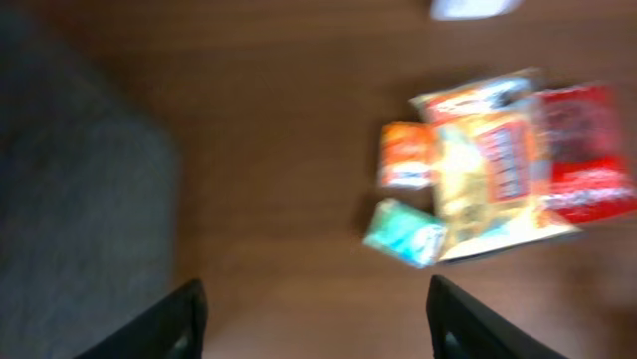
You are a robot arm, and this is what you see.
> Using screen coordinates where y increases downward, is the dy needed to move a cursor from the green packet at (405, 234) to the orange-edged snack packet at (408, 136) negative or positive?
negative
> If I poke the red snack bag at (591, 195) on its left side, will it slide toward the centre of the photo?
no
> Which way should the camera pan to push the yellow snack bag at (485, 114) further from the centre of the view, right or left?
left
> Trimming the image from the bottom edge upward, which of the orange-edged snack packet at (408, 136) or the green packet at (405, 234) stays visible longer?
the orange-edged snack packet
